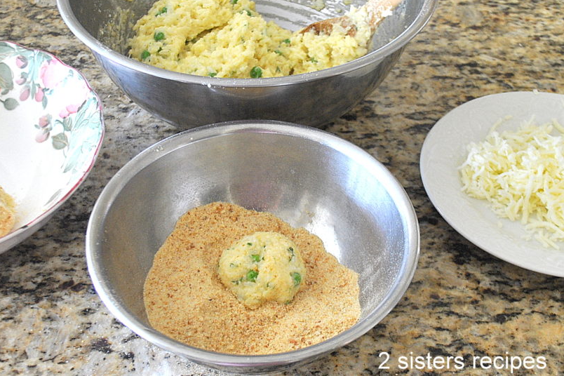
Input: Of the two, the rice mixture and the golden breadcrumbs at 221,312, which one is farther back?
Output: rice mixture
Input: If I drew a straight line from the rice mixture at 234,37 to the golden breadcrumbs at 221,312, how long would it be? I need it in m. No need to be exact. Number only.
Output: 0.25
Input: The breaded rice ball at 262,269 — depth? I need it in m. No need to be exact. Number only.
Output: 0.59
